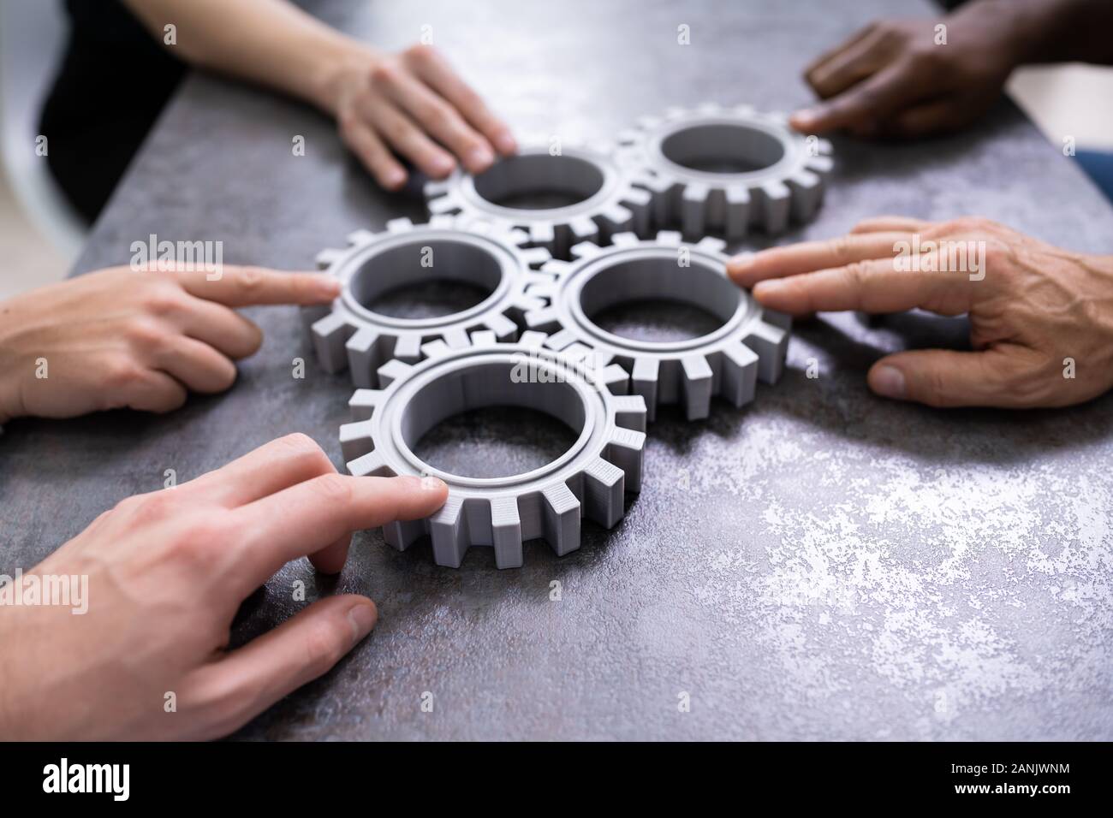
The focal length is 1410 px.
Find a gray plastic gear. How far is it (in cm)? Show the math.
Position in the image: (508, 495)
Edge pixels: (341, 429), (641, 459)
Apparent size = √((641 - 341)² + (459 - 429)²) = 301 px
Actual size ≈ 11.3 cm
Distance = focal length · actual size / apparent size = 1410 · 11.3 / 301 = 52.9 cm
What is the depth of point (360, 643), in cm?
47.9
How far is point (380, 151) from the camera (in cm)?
71.0
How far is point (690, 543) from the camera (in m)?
0.509
